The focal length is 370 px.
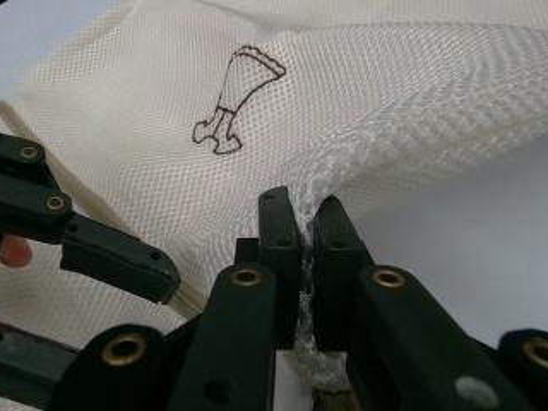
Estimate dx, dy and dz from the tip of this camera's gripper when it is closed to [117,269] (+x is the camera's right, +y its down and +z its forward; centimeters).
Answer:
(-6.0, 1.6, 1.5)

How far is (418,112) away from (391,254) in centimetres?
8.7

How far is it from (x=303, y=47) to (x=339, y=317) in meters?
0.194

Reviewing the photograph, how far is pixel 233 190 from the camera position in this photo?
218 mm

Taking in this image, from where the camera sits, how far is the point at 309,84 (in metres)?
0.226

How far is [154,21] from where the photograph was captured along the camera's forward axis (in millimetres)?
304

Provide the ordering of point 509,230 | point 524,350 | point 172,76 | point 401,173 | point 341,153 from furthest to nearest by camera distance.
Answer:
point 172,76, point 509,230, point 401,173, point 341,153, point 524,350

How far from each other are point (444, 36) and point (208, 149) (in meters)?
0.144

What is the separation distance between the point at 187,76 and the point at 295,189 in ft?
0.651

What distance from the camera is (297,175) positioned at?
0.119 m

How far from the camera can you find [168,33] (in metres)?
0.295

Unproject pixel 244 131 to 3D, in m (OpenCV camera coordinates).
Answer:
(-0.019, -0.048, 0.237)

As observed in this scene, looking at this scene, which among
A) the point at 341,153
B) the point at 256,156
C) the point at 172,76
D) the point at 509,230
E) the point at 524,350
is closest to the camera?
the point at 524,350

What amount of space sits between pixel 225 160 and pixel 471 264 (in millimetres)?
147

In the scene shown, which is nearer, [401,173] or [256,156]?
[401,173]

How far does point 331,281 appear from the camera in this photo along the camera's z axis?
0.080 meters

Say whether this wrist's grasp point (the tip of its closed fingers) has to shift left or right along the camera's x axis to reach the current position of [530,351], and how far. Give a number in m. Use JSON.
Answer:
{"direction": "right", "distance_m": 0.034}

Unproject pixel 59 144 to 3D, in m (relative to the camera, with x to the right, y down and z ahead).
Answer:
(-0.158, -0.045, 0.267)

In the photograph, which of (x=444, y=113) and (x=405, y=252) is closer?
(x=444, y=113)

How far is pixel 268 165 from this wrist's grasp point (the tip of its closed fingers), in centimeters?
11.3

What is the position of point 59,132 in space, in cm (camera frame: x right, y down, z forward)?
(-16.2, -5.5, 27.4)

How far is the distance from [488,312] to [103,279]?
16.3cm

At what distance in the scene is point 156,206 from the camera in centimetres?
21.9

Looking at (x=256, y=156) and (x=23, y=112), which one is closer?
(x=256, y=156)

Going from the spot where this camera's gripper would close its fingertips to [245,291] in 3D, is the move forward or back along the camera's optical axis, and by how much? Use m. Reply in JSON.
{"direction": "back", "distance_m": 0.044}

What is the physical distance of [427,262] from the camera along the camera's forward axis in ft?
0.606

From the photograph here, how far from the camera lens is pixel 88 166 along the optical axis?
249mm
